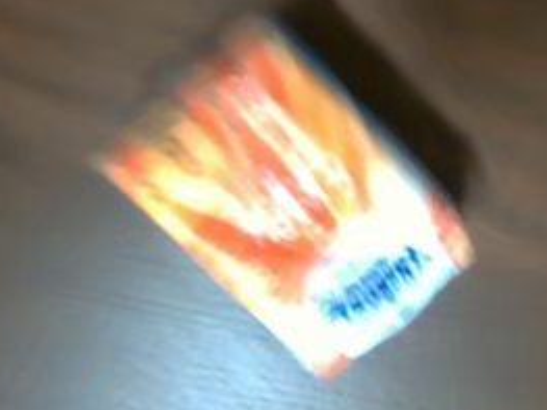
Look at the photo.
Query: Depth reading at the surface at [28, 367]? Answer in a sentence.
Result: It's about 202 millimeters away.
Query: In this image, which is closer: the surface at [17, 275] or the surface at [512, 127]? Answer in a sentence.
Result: The surface at [512, 127] is nearer.
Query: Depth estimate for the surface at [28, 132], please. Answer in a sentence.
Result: That's 185 millimeters.
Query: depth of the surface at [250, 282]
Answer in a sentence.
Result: It's roughly 164 millimeters from the lens.
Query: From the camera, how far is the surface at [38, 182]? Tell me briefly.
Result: 188 millimeters, roughly.
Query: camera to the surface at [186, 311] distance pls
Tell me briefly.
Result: Estimated at 192 millimeters.
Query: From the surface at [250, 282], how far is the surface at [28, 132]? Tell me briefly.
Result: About 71 millimeters apart.
